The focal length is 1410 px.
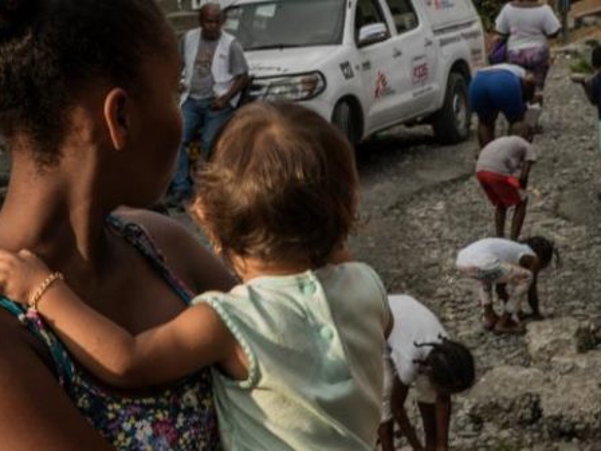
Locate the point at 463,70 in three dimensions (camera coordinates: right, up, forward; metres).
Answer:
(1.75, 1.67, 15.23)

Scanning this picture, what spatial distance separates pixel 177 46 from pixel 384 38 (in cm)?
1128

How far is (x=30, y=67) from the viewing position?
1809mm

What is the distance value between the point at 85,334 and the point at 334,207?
1.62 feet

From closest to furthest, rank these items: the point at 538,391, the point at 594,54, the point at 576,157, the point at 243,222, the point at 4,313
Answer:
the point at 4,313 → the point at 243,222 → the point at 538,391 → the point at 594,54 → the point at 576,157

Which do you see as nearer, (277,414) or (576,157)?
(277,414)

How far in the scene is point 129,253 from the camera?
2.11 metres

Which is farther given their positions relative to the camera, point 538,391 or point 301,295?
point 538,391

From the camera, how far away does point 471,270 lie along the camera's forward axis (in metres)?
7.93

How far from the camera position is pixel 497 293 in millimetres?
8482

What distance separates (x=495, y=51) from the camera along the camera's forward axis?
14.1 meters

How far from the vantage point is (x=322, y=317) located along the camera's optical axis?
7.15ft

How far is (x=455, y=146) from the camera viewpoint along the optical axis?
14614mm

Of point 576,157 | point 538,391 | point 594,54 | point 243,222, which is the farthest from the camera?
point 576,157

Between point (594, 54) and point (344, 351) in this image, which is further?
point (594, 54)

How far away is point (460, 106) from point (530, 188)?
9.51 feet

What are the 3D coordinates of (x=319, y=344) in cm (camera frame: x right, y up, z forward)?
(3, -18, 217)

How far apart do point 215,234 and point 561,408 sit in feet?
14.6

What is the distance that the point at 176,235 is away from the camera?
7.55 ft

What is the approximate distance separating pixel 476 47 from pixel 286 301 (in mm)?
13762

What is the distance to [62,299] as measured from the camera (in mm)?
1869

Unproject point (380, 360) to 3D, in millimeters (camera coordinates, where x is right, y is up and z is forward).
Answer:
(131, -221, 2317)

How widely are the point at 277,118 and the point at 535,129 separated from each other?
12981 millimetres
